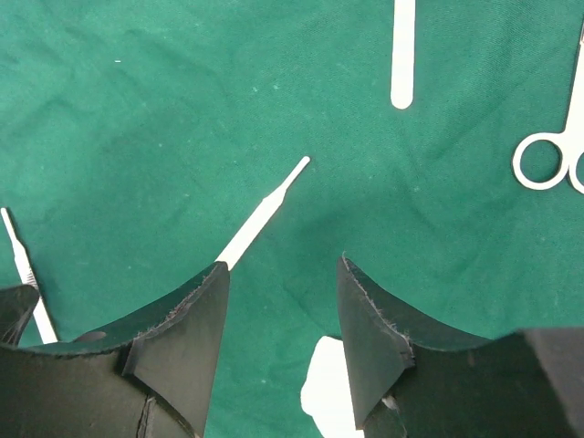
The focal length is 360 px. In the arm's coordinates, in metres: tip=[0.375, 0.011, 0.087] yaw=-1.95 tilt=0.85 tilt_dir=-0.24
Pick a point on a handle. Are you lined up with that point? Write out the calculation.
Handle: pixel (550, 137)
Spot straight below the gripper: (301, 251)
Offset right in the image ~ 0.129 m
Offset up in the image ~ 0.059 m
Image right, in the arm's axes = (cos(yaw), sin(yaw)) = (cos(-1.95), sin(-1.95)) = (-0.370, -0.929)
Image up, in the arm's axes = (-sin(yaw), cos(yaw)) = (0.929, -0.370)
Move = offset right * image right + offset up * image up = 0.129 * (-0.370, -0.929) + 0.059 * (0.929, -0.370) = (0.007, -0.142) m
Goal = tip + move = (0.375, 0.011) + (0.007, -0.142) = (0.382, -0.131) m
Length of the move = sqrt(0.007**2 + (-0.142)**2) = 0.142 m
Lined up (within 0.02 m)? 0.142 >= 0.02, so no
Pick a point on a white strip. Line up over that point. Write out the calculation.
White strip: pixel (404, 59)
Spot straight below the gripper: (301, 251)
Offset right in the image ~ 0.058 m
Offset up in the image ~ 0.102 m
Image right, in the arm's axes = (cos(yaw), sin(yaw)) = (cos(-1.95), sin(-1.95)) = (-0.370, -0.929)
Image up, in the arm's axes = (-sin(yaw), cos(yaw)) = (0.929, -0.370)
Move = offset right * image right + offset up * image up = 0.058 * (-0.370, -0.929) + 0.102 * (0.929, -0.370) = (0.073, -0.092) m
Goal = tip + move = (0.375, 0.011) + (0.073, -0.092) = (0.448, -0.081) m
Length of the move = sqrt(0.073**2 + (-0.092)**2) = 0.117 m
Lined up before the move (within 0.02 m)? 0.117 >= 0.02, so no
